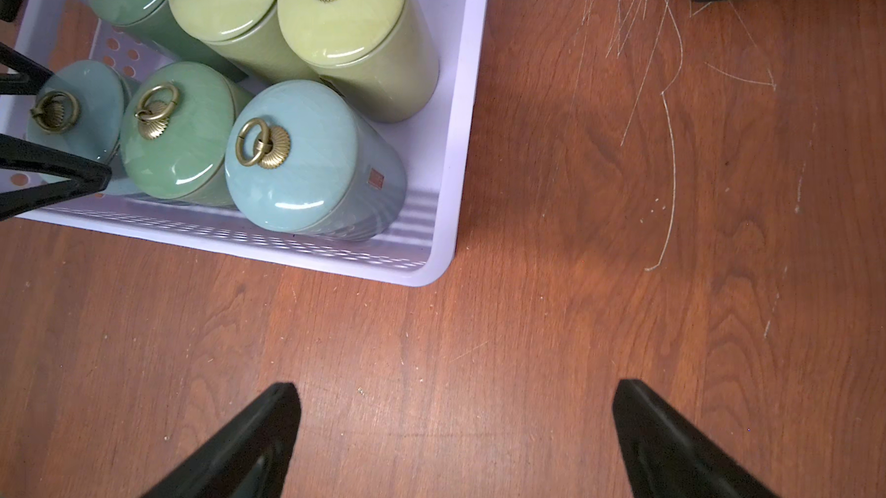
[request] side-to-side offset of the pale blue tea canister near column 77, row 101 from fingertips
[centimetres] Round it.
[reply] left by 23
[request] distance gripper fingertips→the lavender basket near column 450, row 137, in centimetres? Round it. Digits only.
[reply] 11
[request] What's the along-axis gap between the gripper tips and the pale blue tea canister near column 77, row 101, in centimetres? Round it. Digits only.
[reply] 14
